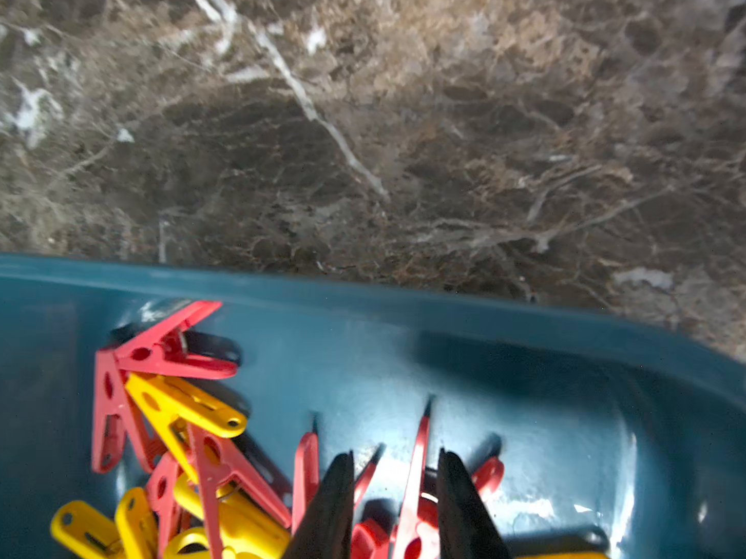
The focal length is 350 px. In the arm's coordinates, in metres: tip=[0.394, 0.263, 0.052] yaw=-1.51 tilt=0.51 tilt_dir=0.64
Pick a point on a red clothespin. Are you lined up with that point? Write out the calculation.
Red clothespin: pixel (418, 459)
Where the gripper would land: (420, 413)
Error right in the picture ≈ 0.000 m
Error up in the picture ≈ -0.014 m
Picture right, in the arm's axes = (cos(yaw), sin(yaw)) = (cos(-1.51), sin(-1.51)) = (0.061, -0.998)
Picture up, in the arm's axes = (-sin(yaw), cos(yaw)) = (0.998, 0.061)
Move = error right × picture right + error up × picture up = 0.000 × (0.061, -0.998) + (-0.014) × (0.998, 0.061) = (-0.014, -0.001) m
Goal = tip + move = (0.394, 0.263) + (-0.014, -0.001) = (0.380, 0.262) m
Length of the move = √((-0.014)² + (-0.001)²) = 0.014 m
Lined up (within 0.02 m)? 0.014 < 0.02, so yes
